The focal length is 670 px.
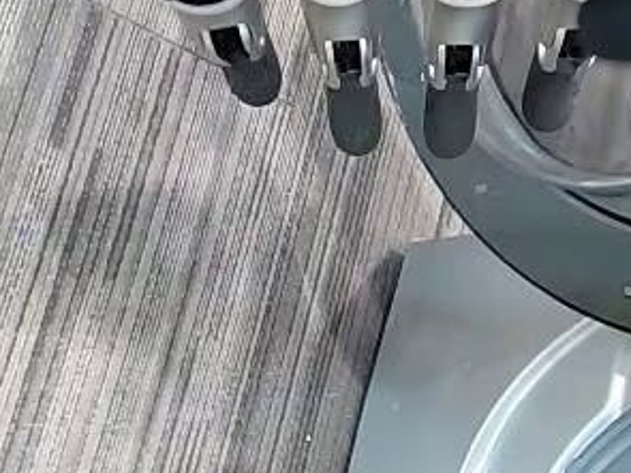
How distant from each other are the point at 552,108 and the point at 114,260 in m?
0.454

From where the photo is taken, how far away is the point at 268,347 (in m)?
0.622

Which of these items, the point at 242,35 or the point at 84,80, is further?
the point at 84,80

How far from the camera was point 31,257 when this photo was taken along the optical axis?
55.0 centimetres

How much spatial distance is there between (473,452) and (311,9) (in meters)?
0.395

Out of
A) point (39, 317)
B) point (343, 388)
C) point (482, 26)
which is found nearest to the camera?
point (482, 26)

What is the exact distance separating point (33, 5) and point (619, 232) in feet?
1.518

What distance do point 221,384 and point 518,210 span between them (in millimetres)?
314

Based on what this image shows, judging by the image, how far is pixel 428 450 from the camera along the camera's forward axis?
1.714 ft

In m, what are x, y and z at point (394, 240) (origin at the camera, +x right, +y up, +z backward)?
(0.083, -0.004, -0.690)

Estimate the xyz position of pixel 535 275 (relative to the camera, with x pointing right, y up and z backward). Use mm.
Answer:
(149, -25, -435)

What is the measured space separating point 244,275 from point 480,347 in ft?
0.741

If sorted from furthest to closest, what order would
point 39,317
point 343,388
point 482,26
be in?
point 343,388 > point 39,317 > point 482,26

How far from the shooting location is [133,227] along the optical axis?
583 mm

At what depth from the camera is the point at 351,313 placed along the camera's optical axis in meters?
0.660

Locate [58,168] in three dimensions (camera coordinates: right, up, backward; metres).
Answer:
(-0.193, 0.051, -0.563)

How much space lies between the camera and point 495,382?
48.5 centimetres

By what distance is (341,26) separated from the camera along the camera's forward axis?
17.0 centimetres

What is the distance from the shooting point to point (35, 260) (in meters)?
0.551

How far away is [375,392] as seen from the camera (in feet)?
2.015

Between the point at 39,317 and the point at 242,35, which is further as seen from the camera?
the point at 39,317

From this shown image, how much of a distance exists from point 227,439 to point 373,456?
0.130 meters

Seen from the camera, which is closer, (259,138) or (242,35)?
(242,35)
